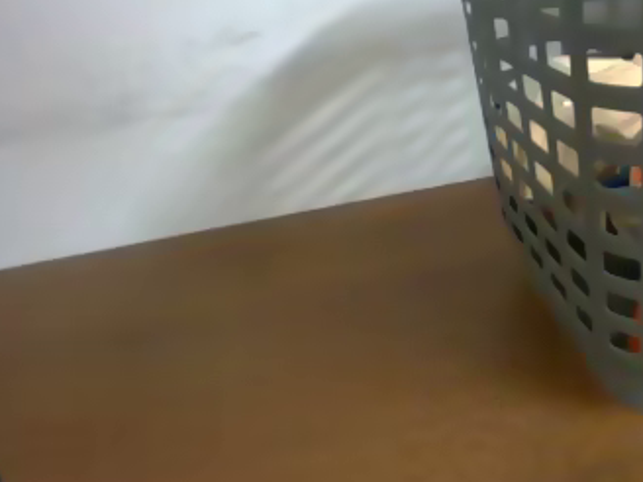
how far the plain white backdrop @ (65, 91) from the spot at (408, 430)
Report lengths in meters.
Around 0.424 meters.

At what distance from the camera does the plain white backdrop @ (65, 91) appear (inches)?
It's about 22.8 inches away.

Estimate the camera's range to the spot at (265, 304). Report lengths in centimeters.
49.3 centimeters.

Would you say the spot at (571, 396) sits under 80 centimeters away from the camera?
Yes

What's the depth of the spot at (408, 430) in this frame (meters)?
It's 0.344 meters away.

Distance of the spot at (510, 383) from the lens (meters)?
Somewhere near 0.359 meters.

